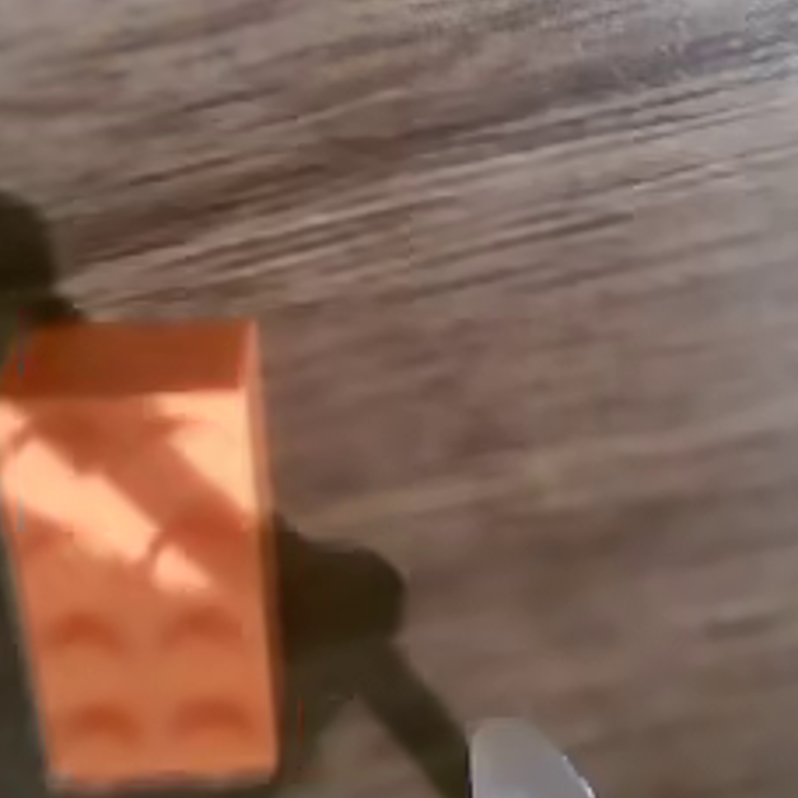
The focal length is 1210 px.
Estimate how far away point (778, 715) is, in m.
0.098
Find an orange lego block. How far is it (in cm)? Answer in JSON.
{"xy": [124, 446], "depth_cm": 7.4}
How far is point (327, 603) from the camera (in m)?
0.093
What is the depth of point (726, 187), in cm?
8.0
